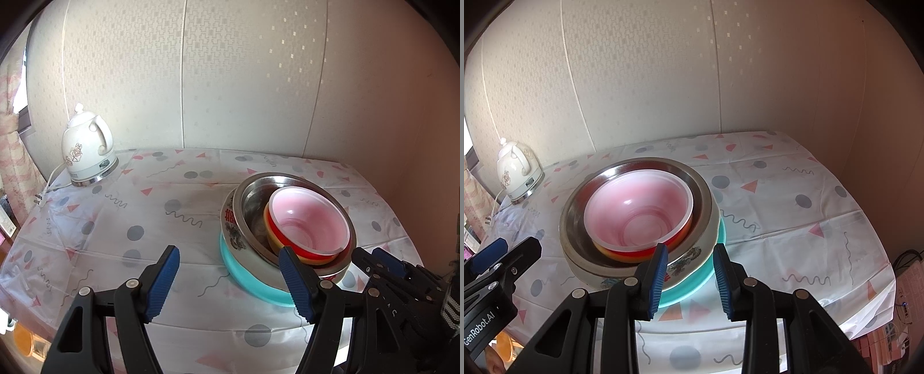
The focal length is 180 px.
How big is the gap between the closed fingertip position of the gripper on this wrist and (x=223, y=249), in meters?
0.105

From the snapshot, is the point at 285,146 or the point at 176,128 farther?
the point at 285,146

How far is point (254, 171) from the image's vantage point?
415 mm

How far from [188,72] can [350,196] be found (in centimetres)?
51.6

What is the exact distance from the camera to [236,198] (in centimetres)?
21.2

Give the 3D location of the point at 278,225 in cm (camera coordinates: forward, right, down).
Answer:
(18.1, 5.3, 2.6)

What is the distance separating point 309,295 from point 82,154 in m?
0.458

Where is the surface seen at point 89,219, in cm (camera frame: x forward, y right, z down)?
(25.9, -26.7, 3.5)

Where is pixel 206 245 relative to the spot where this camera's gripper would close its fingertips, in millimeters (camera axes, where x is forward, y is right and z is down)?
(120, -32, 30)

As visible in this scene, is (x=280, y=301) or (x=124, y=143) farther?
(x=124, y=143)

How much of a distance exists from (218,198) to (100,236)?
228 mm

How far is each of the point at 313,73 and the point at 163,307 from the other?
24.56 inches

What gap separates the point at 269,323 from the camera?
16.8cm

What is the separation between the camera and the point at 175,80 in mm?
364

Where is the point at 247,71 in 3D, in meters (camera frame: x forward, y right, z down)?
(0.367, 0.050, -0.338)

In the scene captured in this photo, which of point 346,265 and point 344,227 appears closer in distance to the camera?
point 346,265

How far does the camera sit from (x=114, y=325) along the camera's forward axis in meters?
0.141

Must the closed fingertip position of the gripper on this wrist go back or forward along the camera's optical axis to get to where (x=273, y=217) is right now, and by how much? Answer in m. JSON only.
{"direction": "forward", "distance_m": 0.057}

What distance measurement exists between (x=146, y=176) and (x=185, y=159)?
0.111 m

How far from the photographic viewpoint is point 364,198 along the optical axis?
36.7 cm

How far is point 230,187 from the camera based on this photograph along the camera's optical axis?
0.358 m

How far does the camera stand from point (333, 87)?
1.294 ft

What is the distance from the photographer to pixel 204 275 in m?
0.214

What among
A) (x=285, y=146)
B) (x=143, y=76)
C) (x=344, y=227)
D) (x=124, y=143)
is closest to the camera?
(x=344, y=227)

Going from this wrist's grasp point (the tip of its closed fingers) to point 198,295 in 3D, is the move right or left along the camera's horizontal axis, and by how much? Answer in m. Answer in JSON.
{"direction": "left", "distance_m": 0.037}

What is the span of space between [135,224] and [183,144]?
0.304m

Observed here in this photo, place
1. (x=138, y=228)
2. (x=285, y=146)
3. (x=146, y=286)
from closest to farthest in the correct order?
(x=146, y=286)
(x=138, y=228)
(x=285, y=146)
